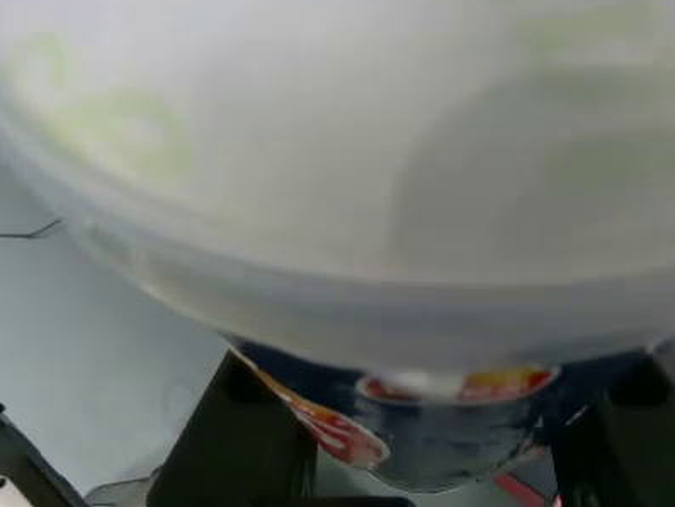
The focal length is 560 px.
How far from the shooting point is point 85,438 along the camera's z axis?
124.5 cm

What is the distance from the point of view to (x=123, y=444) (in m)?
1.217

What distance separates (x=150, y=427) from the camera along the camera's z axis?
1225 mm

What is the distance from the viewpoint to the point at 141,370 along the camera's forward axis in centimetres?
129.8
